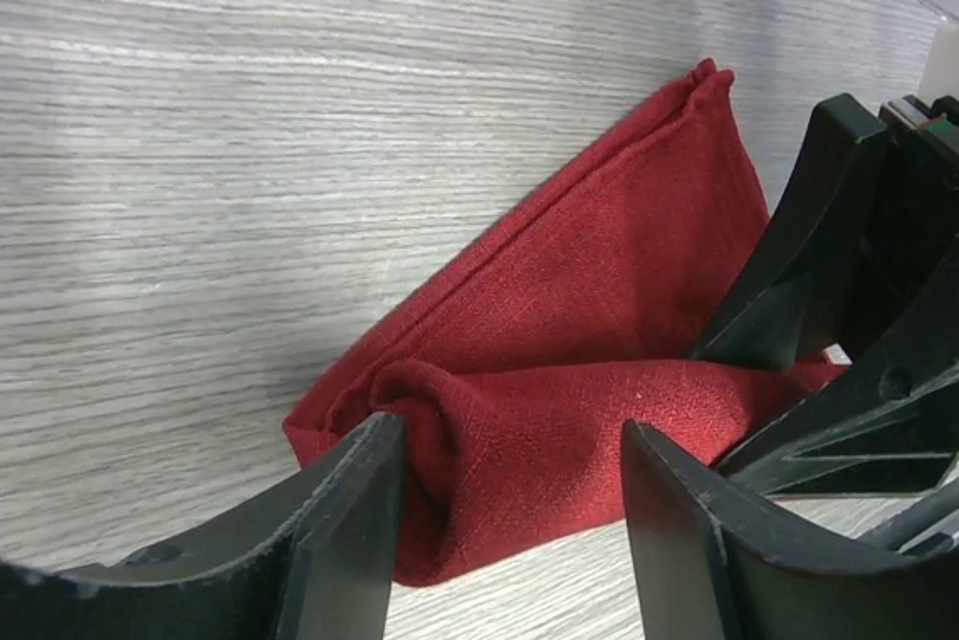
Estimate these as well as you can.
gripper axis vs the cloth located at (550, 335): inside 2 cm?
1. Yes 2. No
2
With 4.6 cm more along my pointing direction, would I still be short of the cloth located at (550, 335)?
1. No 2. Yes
2
